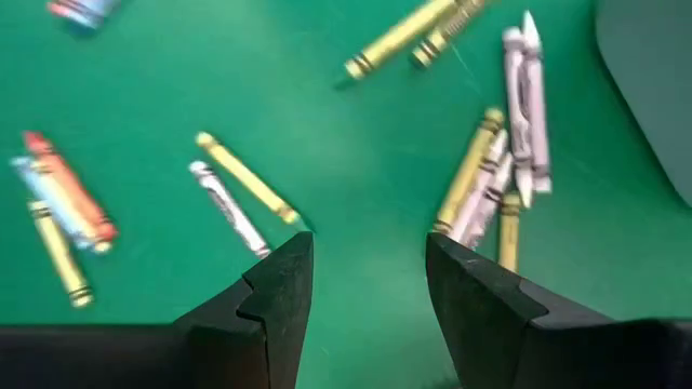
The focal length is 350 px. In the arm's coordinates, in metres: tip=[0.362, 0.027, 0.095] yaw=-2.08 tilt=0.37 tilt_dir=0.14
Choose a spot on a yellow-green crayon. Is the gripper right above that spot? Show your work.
Yellow-green crayon: at (510, 200)
Where the gripper would land: (402, 213)
Offset right in the picture ≈ 0.058 m
Offset up in the picture ≈ 0.009 m
Picture right, in the arm's axes = (cos(yaw), sin(yaw)) = (cos(-2.08), sin(-2.08)) = (-0.487, -0.873)
Picture up, in the arm's axes = (-sin(yaw), cos(yaw)) = (0.873, -0.487)
Move = offset right · picture right + offset up · picture up = 0.058 · (-0.487, -0.873) + 0.009 · (0.873, -0.487) = (-0.020, -0.055) m
Goal = tip + move = (0.362, 0.027) + (-0.020, -0.055) = (0.342, -0.028) m
Length of the move = √((-0.020)² + (-0.055)²) = 0.059 m
Lined up (within 0.02 m)? 0.059 ≥ 0.02, so no
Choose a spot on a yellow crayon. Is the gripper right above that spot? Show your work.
Yellow crayon: at (76, 284)
Where the gripper would land: (402, 213)
Offset right in the picture ≈ -0.216 m
Offset up in the picture ≈ -0.053 m
Picture right, in the arm's axes = (cos(yaw), sin(yaw)) = (cos(-2.08), sin(-2.08)) = (-0.487, -0.873)
Picture up, in the arm's axes = (-sin(yaw), cos(yaw)) = (0.873, -0.487)
Move = offset right · picture right + offset up · picture up = -0.216 · (-0.487, -0.873) + (-0.053) · (0.873, -0.487) = (0.059, 0.214) m
Goal = tip + move = (0.362, 0.027) + (0.059, 0.214) = (0.421, 0.241) m
Length of the move = √(0.059² + 0.214²) = 0.222 m
Lined up (within 0.02 m)? 0.222 ≥ 0.02, so no
